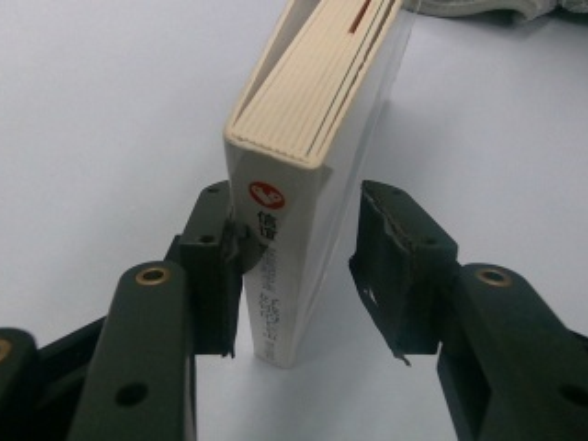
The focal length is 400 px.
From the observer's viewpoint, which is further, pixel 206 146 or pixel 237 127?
pixel 206 146

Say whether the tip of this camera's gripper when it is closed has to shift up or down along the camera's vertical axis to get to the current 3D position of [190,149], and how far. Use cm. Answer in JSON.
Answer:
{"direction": "up", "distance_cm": 4.2}

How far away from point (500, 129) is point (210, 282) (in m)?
0.227

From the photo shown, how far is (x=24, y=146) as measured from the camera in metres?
0.221

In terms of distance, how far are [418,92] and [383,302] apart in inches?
8.05

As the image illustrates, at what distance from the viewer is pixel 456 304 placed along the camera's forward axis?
7.3 cm

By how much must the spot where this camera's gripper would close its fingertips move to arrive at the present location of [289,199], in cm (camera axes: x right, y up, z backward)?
(-0.6, 0.6, 3.4)

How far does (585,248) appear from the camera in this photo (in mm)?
202

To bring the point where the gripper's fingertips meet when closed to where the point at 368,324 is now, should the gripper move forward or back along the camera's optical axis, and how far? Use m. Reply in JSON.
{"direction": "forward", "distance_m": 0.065}

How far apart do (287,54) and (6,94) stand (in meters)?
0.246

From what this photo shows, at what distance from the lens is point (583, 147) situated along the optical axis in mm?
238

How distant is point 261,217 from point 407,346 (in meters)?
0.041

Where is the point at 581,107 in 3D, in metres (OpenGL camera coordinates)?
(0.180, 0.071, -0.257)

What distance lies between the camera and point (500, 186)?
0.221m

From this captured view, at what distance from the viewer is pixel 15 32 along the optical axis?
278 mm

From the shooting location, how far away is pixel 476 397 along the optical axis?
65 mm

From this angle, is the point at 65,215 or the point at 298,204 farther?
the point at 65,215

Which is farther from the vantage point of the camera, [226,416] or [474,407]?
[226,416]

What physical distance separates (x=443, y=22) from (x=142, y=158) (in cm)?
24.1

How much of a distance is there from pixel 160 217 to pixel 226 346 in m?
0.130

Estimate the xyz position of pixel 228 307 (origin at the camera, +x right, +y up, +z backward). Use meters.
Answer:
(-0.014, -0.018, -0.083)

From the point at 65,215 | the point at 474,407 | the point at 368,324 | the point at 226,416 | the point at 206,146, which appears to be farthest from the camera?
the point at 206,146

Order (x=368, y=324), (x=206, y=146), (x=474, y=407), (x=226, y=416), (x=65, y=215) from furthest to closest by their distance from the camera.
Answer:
(x=206, y=146)
(x=65, y=215)
(x=368, y=324)
(x=226, y=416)
(x=474, y=407)

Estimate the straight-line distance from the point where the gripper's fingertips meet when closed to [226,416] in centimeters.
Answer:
9.1

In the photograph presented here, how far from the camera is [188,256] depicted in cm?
7.7

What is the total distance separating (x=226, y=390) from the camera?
0.522 ft

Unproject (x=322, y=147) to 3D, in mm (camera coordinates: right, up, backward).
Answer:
(5, 13, -72)
